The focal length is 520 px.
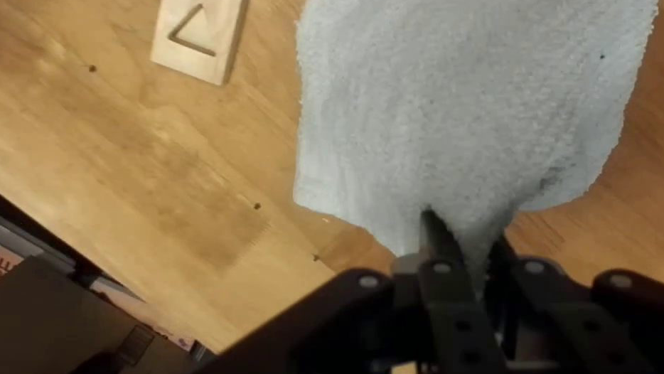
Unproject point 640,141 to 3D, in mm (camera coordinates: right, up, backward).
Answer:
(220, 33, -360)

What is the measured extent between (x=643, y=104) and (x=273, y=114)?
26.5cm

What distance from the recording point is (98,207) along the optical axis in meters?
0.453

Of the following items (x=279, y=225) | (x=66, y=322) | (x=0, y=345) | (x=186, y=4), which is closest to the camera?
(x=186, y=4)

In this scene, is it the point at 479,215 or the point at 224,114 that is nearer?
the point at 479,215

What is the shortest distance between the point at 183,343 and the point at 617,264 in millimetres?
768

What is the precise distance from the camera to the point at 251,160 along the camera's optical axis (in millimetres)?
414

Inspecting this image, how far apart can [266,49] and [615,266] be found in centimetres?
31.7

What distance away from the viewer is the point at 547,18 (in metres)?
0.143

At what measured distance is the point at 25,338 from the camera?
80.3 cm

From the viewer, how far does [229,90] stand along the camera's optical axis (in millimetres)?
393

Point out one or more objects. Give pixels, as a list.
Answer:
- white towel (476, 73)

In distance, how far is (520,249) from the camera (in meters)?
0.411

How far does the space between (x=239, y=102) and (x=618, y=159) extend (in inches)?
11.12

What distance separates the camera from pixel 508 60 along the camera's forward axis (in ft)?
0.491

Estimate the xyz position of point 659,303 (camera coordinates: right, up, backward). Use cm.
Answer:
(7.0, -2.5, -10.8)

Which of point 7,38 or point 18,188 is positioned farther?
point 18,188

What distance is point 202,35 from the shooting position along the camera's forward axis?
373mm
